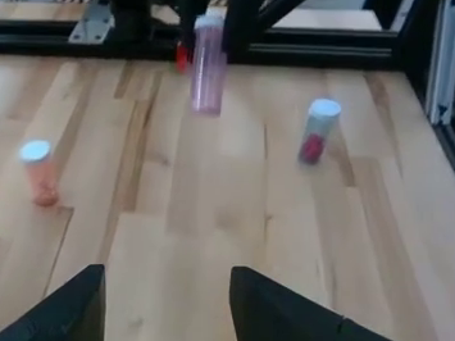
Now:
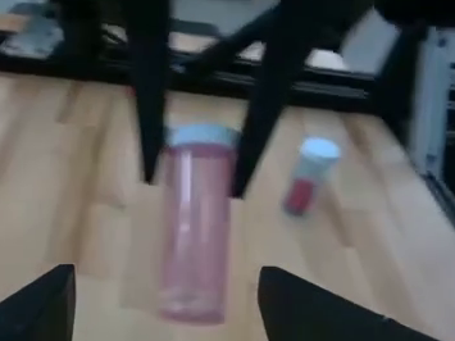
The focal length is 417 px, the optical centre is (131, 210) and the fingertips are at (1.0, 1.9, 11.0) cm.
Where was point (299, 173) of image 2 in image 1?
[310, 129]
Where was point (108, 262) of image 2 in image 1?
[157, 203]
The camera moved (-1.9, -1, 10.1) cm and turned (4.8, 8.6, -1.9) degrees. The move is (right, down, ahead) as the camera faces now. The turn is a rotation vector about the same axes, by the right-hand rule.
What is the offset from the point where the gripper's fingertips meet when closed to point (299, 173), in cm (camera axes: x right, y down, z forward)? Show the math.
Match in image 1: (310, 129)
Lens distortion: small
Without the rotation = (310, 129) rotated by (-4.8, -8.6, 1.9) degrees = (240, 173)
Disparity in x = 240 − 299 = -59 px
Pixels from centre = 240 − 131 = 109 px
Depth = (focal length × move right − pixels from centre × move ahead) ÷ disparity = (417 × (-1.9) − 109 × 10.1) ÷ (-59) = (-792.3 − 1100.9) ÷ (-59) = -1893.2 ÷ (-59) = 32.1 cm
Right of the camera = (x − centre x) × depth ÷ focal length = (299 − 131) × 32.1 ÷ 417 = 12.9 cm
Down from the camera = (y − centre y) × depth ÷ focal length = (173 − 210) × 32.1 ÷ 417 = -2.8 cm
From the fingertips = (right, down, depth) − fingertips = (12.9, -2.8, 32.1) − (1.0, 1.9, 11.0) = (11.9, -4.7, 21.1) cm
Would the fingertips close on that exact spot? no
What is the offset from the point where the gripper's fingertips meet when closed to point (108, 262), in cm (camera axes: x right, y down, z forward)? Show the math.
Match in image 1: (157, 203)
Lens distortion: small
Without the rotation = (157, 203) rotated by (-4.8, -8.6, 1.9) degrees = (94, 238)
Disparity in y = 238 − 262 = -24 px
Pixels from centre = 238 − 210 = 28 px
Depth = (focal length × move down − pixels from centre × move ahead) ÷ disparity = (417 × (-1) − 28 × 10.1) ÷ (-24) = (-417 − 282.8) ÷ (-24) = -699.8 ÷ (-24) = 29.2 cm
Right of the camera = (x − centre x) × depth ÷ focal length = (108 − 131) × 29.2 ÷ 417 = -1.6 cm
Down from the camera = (y − centre y) × depth ÷ focal length = (262 − 210) × 29.2 ÷ 417 = 3.6 cm
From the fingertips = (right, down, depth) − fingertips = (-1.6, 3.6, 29.2) − (1.0, 1.9, 11.0) = (-2.6, 1.7, 18.2) cm
Would the fingertips close on that exact spot? no
